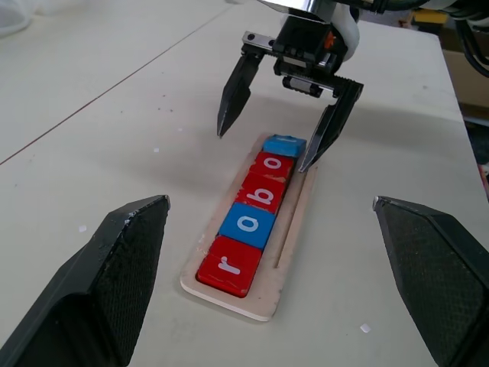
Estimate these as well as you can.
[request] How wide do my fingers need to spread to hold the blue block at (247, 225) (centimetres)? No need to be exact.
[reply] 3
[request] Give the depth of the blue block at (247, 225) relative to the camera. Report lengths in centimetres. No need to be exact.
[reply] 21
